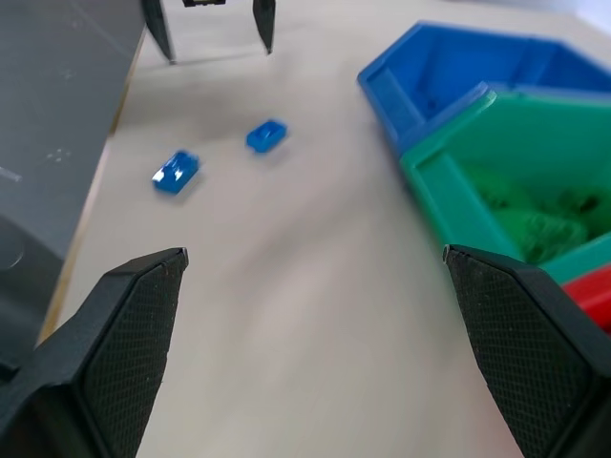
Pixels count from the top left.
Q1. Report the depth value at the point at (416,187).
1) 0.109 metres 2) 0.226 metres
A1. 2) 0.226 metres

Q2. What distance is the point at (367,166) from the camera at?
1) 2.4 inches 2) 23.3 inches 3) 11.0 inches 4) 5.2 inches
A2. 3) 11.0 inches

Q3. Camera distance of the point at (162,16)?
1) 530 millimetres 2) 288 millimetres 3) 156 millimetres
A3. 2) 288 millimetres

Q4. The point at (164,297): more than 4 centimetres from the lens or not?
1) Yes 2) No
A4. 1) Yes

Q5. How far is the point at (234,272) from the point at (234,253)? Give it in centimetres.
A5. 1.3 centimetres

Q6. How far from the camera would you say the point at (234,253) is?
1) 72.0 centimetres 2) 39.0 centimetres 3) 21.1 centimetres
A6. 3) 21.1 centimetres

